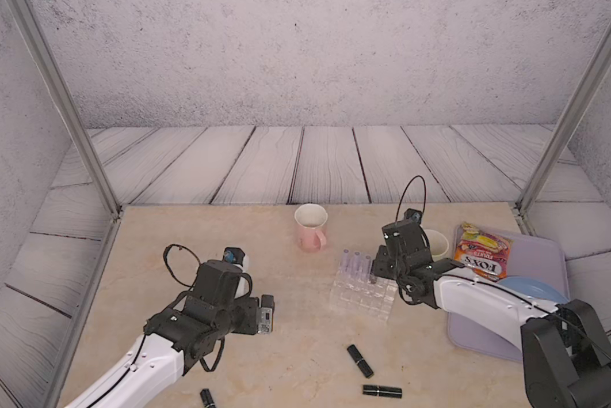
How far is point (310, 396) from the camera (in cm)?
88.6
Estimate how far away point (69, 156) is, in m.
1.055
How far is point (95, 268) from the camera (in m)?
1.160
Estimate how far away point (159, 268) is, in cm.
110.4
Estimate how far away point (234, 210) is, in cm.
124.2
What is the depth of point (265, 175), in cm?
119.2
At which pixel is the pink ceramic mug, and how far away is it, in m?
(312, 218), 1.086 m
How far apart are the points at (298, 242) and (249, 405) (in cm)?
40.7
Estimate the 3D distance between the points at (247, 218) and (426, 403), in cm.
65.4
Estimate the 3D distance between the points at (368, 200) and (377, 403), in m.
0.593
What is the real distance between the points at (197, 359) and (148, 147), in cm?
70.6
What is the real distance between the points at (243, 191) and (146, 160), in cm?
27.2
